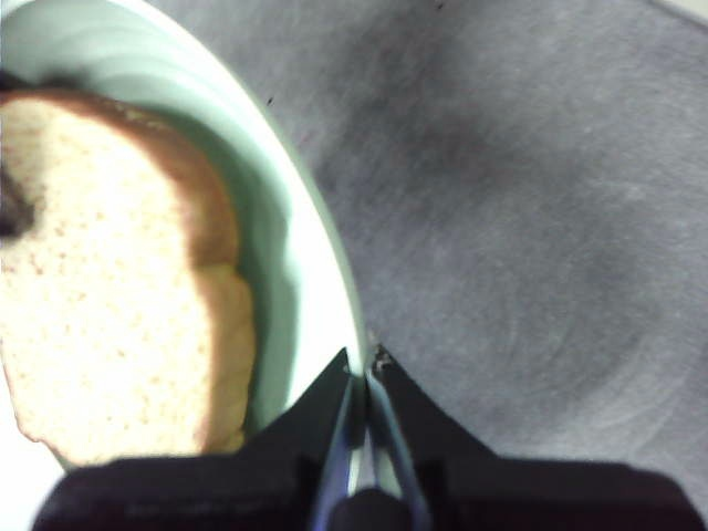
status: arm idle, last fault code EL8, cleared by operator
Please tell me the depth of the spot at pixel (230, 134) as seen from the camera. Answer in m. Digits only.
0.154
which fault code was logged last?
The last fault code was EL8.
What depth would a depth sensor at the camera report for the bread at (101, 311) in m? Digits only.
0.163
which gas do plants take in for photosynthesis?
Carbon dioxide
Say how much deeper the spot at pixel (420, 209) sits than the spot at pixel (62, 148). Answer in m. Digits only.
0.116
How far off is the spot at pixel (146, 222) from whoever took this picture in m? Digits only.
0.147
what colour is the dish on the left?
Pale green
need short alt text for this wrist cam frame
Gripper over the rim of a dish holding bread
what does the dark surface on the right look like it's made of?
Stone or a stone-look material
